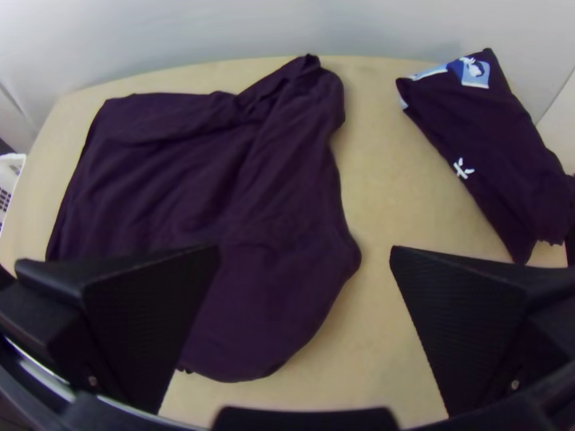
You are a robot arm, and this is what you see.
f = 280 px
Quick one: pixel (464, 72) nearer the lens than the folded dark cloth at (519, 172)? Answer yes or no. no
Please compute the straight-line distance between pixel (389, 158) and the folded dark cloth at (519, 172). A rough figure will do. about 178 millimeters
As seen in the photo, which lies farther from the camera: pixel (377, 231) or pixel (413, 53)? pixel (413, 53)
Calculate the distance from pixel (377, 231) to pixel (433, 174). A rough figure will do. about 113 millimeters
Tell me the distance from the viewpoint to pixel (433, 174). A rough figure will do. about 324 millimeters
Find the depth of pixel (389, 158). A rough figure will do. about 343 millimeters
